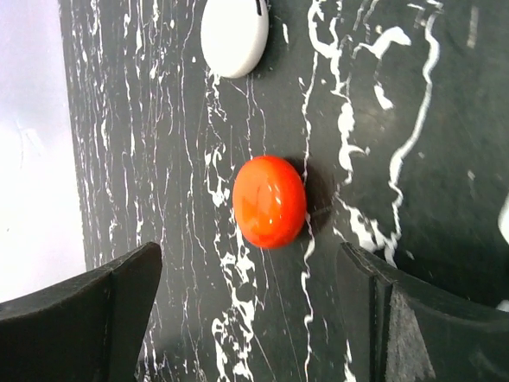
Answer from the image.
| the white round disc approach depth from fingertips | 4.1 inches. |
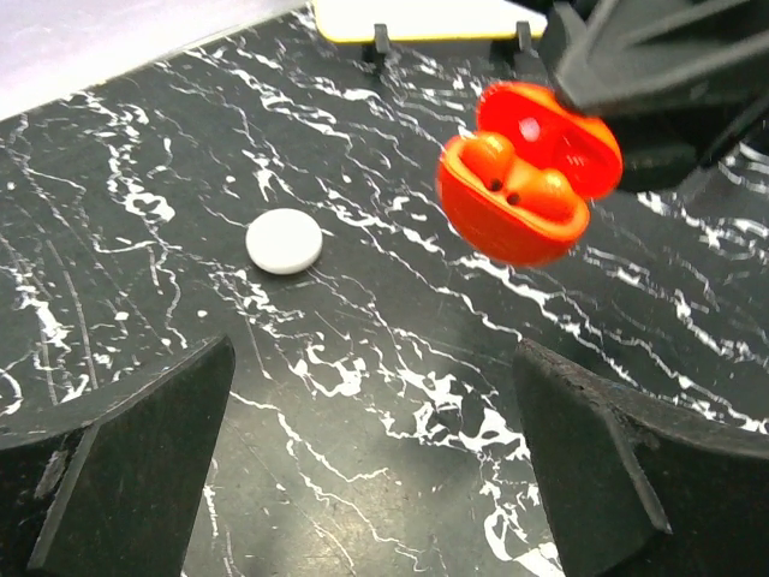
| the white round disc approach depth from fingertips | 5.6 inches. |
